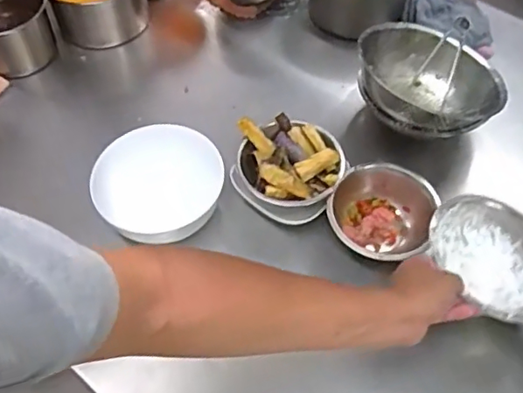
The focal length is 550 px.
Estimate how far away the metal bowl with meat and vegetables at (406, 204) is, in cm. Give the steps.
Endpoints: (326, 204), (440, 204)
Actual size ≈ 16.2 cm
Apparent size = 440 − 326 = 114 px
Depth = focal length × actual size / apparent size = 550 × 16.2 / 114 = 78.2 cm
